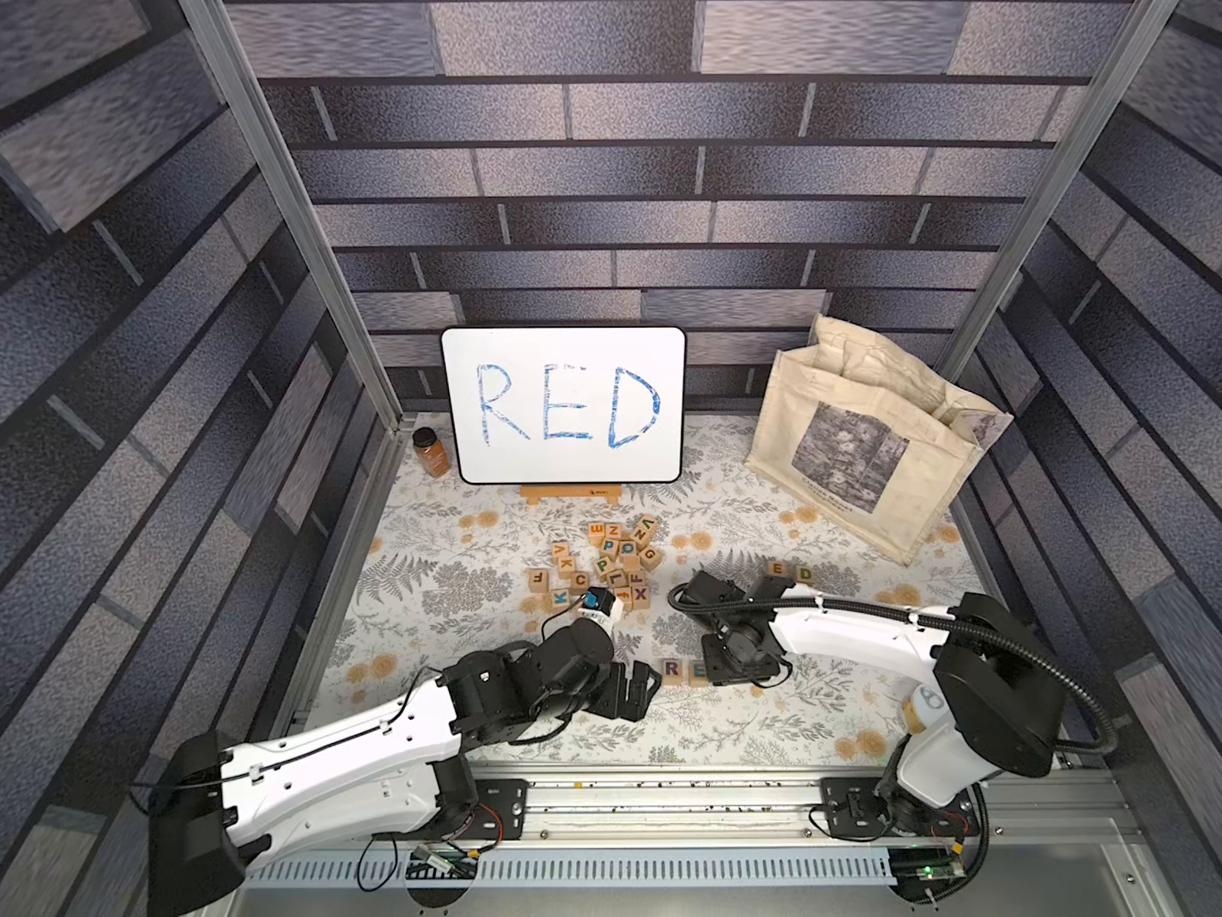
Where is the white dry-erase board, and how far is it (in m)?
(533, 404), 0.984 m
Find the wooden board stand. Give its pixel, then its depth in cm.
(612, 494), 105.8 cm
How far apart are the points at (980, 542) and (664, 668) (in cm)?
69.3
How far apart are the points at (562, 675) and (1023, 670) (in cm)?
42.2
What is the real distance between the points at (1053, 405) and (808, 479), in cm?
39.2
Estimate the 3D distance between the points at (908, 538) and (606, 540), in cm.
53.2
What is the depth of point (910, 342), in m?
1.136
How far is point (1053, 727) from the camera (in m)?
0.457
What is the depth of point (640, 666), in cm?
67.4
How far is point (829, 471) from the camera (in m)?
0.986
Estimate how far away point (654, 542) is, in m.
1.031
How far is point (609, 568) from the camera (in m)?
0.961
